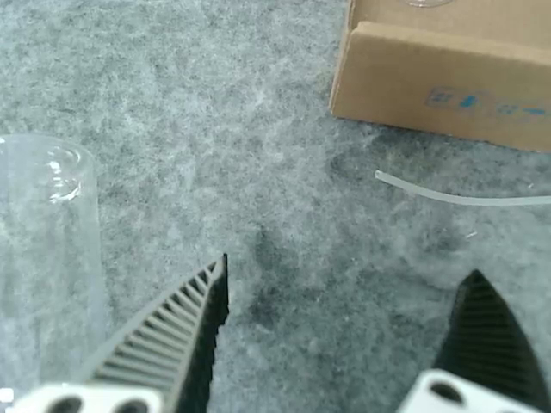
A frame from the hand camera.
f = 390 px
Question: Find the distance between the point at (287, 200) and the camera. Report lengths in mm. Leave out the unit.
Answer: 150

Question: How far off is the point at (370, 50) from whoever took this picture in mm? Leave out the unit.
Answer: 111

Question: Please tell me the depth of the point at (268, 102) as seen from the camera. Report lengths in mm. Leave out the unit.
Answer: 159

